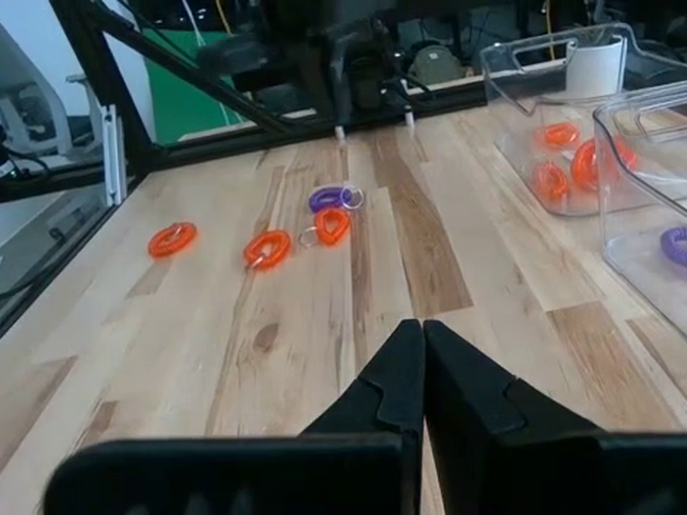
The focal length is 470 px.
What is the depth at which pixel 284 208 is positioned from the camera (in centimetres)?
55.5

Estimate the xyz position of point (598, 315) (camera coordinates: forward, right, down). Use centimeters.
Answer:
(29.4, 17.0, 3.8)

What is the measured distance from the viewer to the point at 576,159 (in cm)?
42.0

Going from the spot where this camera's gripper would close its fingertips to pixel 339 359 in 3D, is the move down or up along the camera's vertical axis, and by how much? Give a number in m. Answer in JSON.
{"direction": "down", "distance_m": 0.051}

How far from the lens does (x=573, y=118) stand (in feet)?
1.47

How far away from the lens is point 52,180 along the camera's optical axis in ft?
2.51

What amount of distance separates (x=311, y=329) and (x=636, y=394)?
216 mm

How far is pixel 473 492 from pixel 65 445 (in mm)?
326

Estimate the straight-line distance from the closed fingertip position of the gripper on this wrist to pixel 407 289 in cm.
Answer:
26.0

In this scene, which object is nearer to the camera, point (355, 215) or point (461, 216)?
point (461, 216)

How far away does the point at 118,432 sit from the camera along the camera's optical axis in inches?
12.19

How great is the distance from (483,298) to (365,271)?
0.11 metres

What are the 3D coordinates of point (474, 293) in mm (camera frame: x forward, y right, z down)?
(343, 99, 27)

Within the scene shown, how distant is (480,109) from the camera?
0.71 meters

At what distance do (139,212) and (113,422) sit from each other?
392mm

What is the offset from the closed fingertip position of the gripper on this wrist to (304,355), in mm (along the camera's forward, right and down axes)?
(223, -46, 50)

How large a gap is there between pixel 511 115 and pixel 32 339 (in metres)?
0.54

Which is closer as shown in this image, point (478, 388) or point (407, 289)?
point (478, 388)

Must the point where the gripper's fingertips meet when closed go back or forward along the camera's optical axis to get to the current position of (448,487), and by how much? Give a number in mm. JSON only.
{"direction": "back", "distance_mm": 27}

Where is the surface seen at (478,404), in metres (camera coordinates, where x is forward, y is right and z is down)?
(0.065, 0.020, 0.021)

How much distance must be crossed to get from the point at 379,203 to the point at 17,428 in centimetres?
36.0

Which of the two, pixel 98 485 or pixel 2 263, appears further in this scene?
pixel 2 263

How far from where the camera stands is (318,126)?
748mm

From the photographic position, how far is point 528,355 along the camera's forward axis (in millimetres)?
281

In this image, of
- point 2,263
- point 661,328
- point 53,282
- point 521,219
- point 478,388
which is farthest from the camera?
point 2,263

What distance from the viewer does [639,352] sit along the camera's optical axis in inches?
10.32

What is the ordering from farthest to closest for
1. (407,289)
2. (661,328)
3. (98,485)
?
(407,289) → (661,328) → (98,485)
